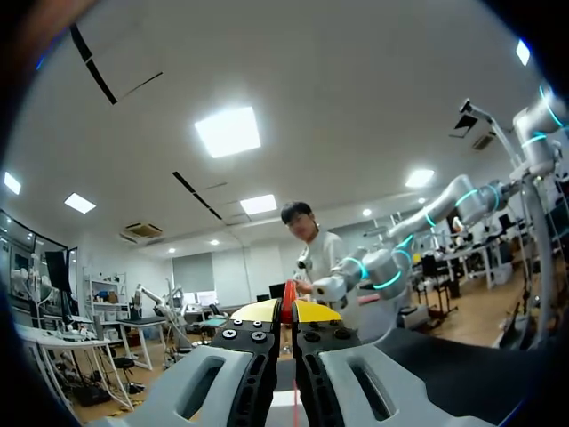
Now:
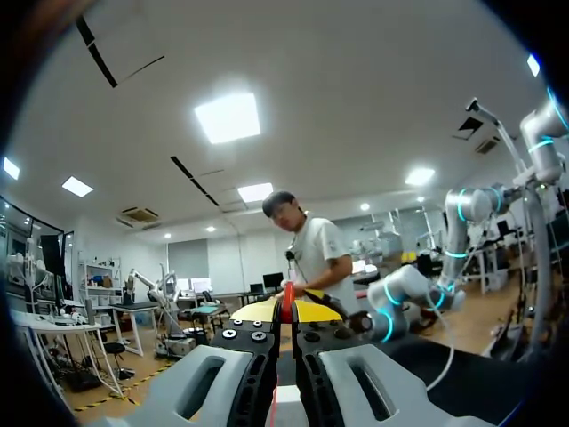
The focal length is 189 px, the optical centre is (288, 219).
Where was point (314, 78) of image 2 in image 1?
[310, 89]
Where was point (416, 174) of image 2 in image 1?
[416, 176]
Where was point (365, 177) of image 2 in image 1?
[366, 183]
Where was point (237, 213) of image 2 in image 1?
[241, 226]
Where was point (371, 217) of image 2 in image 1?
[373, 222]
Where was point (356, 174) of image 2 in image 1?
[357, 181]
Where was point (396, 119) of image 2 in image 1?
[393, 123]
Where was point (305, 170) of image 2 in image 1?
[306, 180]
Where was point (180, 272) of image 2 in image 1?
[187, 286]
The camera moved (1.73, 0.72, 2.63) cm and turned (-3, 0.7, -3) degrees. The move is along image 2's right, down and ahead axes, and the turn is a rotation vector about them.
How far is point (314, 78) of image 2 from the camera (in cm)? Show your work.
Match in image 1: (310, 89)
Lens distortion: too large to triangulate
Depth by eye ≈ 136.9 cm
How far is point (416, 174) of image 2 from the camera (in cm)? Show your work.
Match in image 1: (416, 176)
Lens distortion: too large to triangulate
Depth by eye ≈ 350.4 cm
